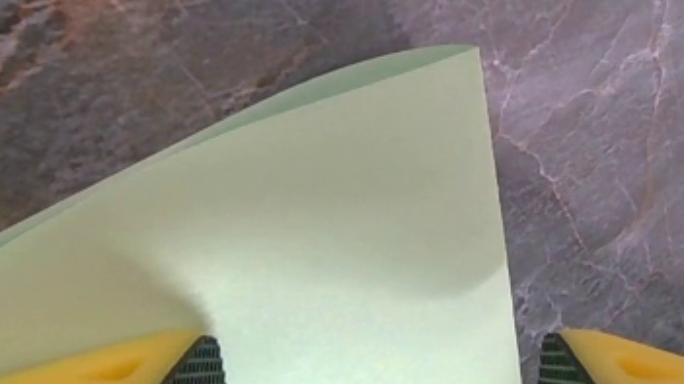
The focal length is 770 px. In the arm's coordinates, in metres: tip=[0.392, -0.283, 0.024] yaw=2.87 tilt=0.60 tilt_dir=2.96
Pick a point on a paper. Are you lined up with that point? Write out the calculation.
Paper: at (324, 232)
Spot straight below the gripper: (339, 324)
Error right in the image ≈ -0.001 m
Error up in the image ≈ 0.015 m
Image right, in the arm's axes = (cos(yaw), sin(yaw)) = (cos(2.87), sin(2.87)) = (-0.963, 0.268)
Image up, in the arm's axes = (-sin(yaw), cos(yaw)) = (-0.268, -0.963)
Move = error right × image right + error up × image up = -0.001 × (-0.963, 0.268) + 0.015 × (-0.268, -0.963) = (-0.003, -0.015) m
New position = tip + move = (0.392, -0.283) + (-0.003, -0.015) = (0.389, -0.298) m
Length of the move = √((-0.003)² + (-0.015)²) = 0.015 m
Lined up (within 0.02 m)? 0.015 < 0.02, so yes
